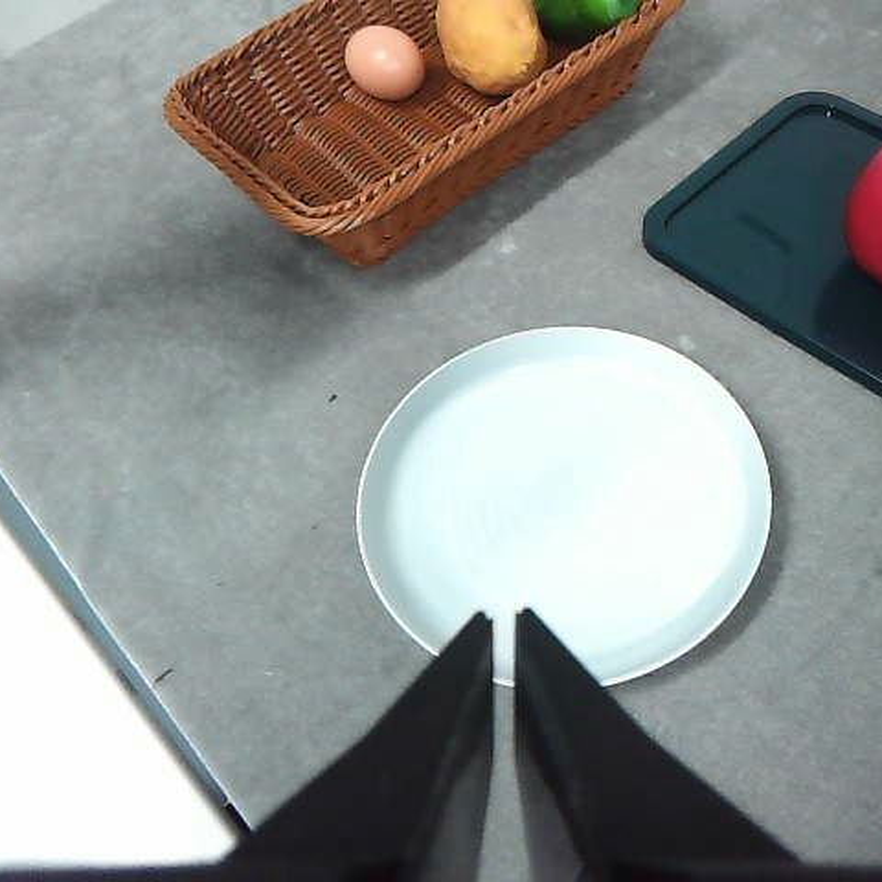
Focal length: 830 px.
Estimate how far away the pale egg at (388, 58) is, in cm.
52.6
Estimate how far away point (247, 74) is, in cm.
53.4
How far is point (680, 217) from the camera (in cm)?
47.4
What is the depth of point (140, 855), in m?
0.33
